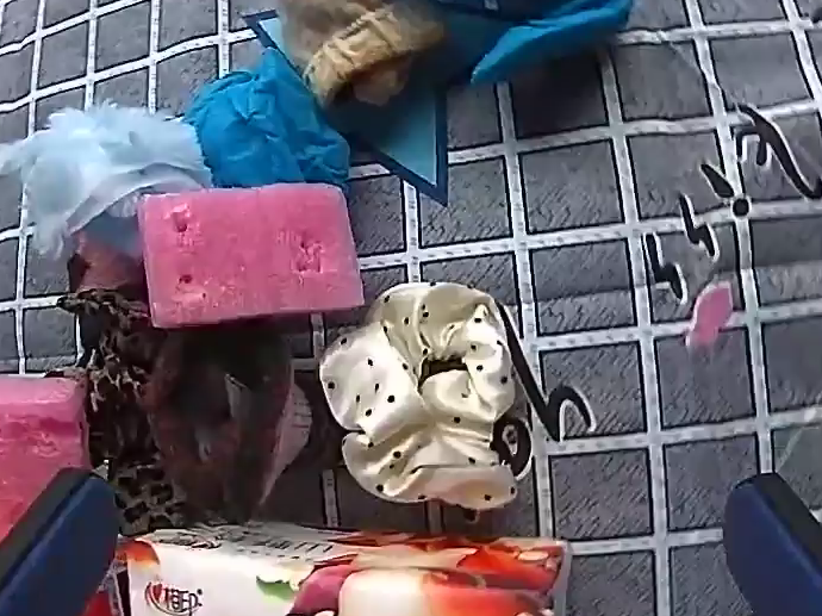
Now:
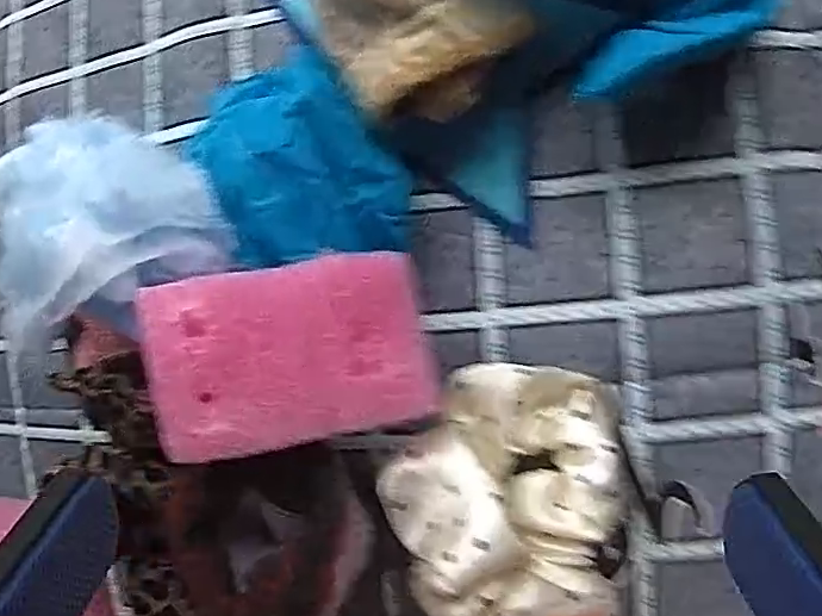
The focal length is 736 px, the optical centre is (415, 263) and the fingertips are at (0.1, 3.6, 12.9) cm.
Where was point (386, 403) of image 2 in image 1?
[323, 293]
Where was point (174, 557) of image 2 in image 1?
[148, 444]
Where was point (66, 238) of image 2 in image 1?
[86, 171]
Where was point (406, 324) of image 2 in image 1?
[341, 238]
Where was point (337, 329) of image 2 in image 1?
[287, 235]
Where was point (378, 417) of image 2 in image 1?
[315, 303]
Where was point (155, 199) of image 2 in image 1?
[157, 143]
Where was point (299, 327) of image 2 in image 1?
[258, 230]
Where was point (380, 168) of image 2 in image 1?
[326, 135]
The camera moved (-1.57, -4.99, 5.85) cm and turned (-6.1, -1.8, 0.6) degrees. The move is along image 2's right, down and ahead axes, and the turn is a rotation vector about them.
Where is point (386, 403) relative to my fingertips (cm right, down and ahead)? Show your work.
Match in image 1: (323, 293)
Lens distortion: small
Without the rotation = (323, 293) rotated by (6.1, 1.8, -0.6) degrees = (346, 215)
Parallax in y = 215 - 403 = -188 px
Pixels from centre = 215 - 263 = -48 px
Depth = (focal length * move down - pixels from centre * move ahead) / parallax = (736 * (-4.99) - (-48) * 5.85) / (-188) = (-3672.64 - (-280.8)) / (-188) = -3391.84 / (-188) = 18.0 cm
Right of the camera = (x - centre x) * depth / focal length = (386 - 415) * 18.0 / 736 = -0.7 cm
Down from the camera = (y - centre y) * depth / focal length = (403 - 263) * 18.0 / 736 = 3.4 cm
From the fingertips = (right, down, depth) - fingertips = (-0.7, 3.4, 18.0) - (0.1, 3.6, 12.9) = (-0.8, -0.2, 5.1) cm
Is that point where the fingertips would close? no
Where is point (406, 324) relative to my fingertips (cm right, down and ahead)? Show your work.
Match in image 1: (341, 238)
Lens distortion: small
Without the rotation = (341, 238) rotated by (6.1, 1.8, -0.6) degrees = (363, 160)
Parallax in y = 160 - 324 = -164 px
Pixels from centre = 160 - 263 = -103 px
Depth = (focal length * move down - pixels from centre * move ahead) / parallax = (736 * (-4.99) - (-103) * 5.85) / (-164) = (-3672.64 - (-602.55)) / (-164) = -3070.09 / (-164) = 18.7 cm
Right of the camera = (x - centre x) * depth / focal length = (406 - 415) * 18.7 / 736 = -0.2 cm
Down from the camera = (y - centre y) * depth / focal length = (324 - 263) * 18.7 / 736 = 1.5 cm
From the fingertips = (right, down, depth) - fingertips = (-0.2, 1.5, 18.7) - (0.1, 3.6, 12.9) = (-0.3, -2.1, 5.8) cm
Is that point where the fingertips would close? no
